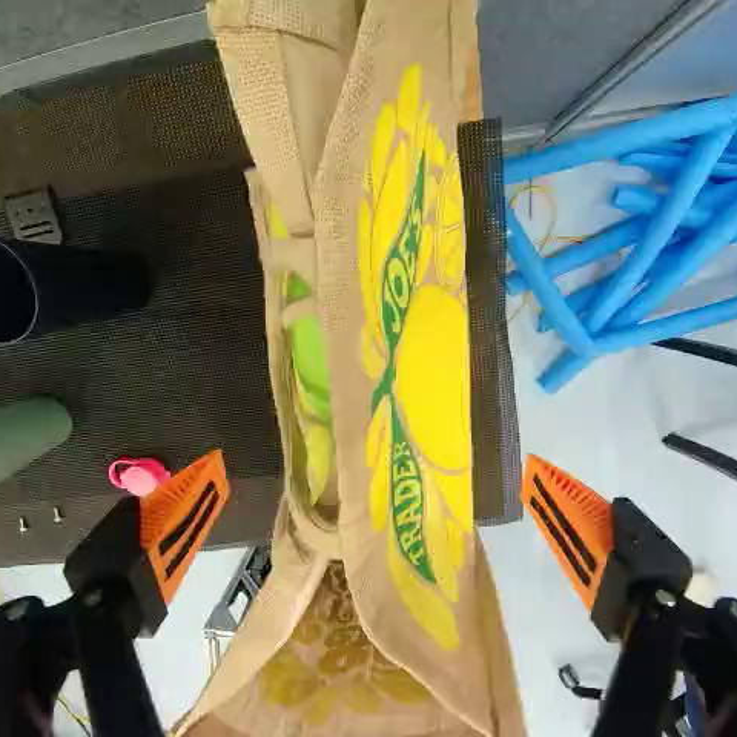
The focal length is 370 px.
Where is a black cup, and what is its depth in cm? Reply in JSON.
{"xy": [11, 290], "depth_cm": 33.5}
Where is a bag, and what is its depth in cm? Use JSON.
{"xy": [372, 630], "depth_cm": 19.1}
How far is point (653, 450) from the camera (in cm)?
117.6
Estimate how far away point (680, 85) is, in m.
0.687
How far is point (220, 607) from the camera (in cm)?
75.4
